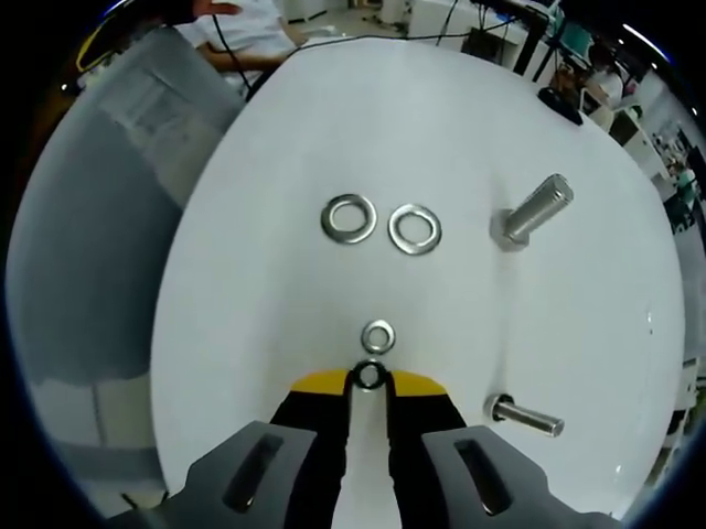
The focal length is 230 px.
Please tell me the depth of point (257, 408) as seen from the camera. That's 0.114 m.
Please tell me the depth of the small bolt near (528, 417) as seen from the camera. That's 0.078 m.
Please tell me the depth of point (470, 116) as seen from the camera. That's 0.186 m.
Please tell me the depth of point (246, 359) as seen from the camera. That's 0.123 m.
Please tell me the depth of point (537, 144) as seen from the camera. That's 0.181 m.
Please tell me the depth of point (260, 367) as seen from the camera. That's 0.122 m.
